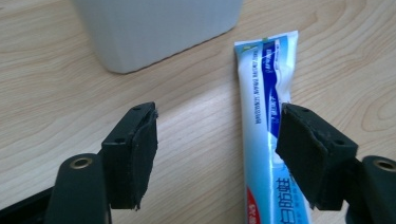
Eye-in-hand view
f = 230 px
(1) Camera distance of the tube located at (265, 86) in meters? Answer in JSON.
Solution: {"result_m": 0.167}
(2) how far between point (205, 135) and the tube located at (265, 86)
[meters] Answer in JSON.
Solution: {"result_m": 0.058}
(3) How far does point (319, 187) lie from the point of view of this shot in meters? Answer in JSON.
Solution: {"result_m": 0.072}
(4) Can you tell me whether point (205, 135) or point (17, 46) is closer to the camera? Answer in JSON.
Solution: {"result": "point (205, 135)"}
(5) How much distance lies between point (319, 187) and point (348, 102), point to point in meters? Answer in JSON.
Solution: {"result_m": 0.167}
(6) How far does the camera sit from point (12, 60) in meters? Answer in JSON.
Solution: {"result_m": 0.198}
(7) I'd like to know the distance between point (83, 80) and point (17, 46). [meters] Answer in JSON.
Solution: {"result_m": 0.077}
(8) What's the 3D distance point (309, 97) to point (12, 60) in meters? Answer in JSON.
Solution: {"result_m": 0.265}
